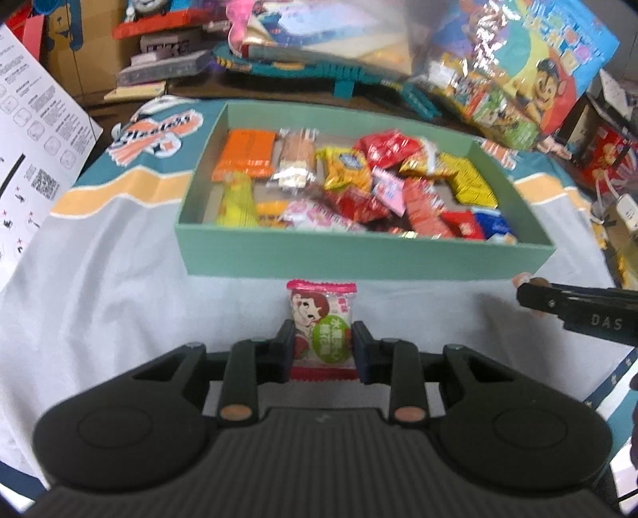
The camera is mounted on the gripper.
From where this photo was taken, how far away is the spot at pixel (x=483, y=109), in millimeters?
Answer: Around 503 mm
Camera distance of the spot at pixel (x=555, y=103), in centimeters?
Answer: Around 44.9 cm
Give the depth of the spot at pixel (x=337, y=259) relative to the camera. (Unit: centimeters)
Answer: Around 23.6 cm
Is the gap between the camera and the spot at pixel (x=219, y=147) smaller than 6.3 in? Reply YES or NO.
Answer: NO
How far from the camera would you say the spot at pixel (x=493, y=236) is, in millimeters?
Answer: Around 321 mm
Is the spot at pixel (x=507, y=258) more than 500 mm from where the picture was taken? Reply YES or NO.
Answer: NO
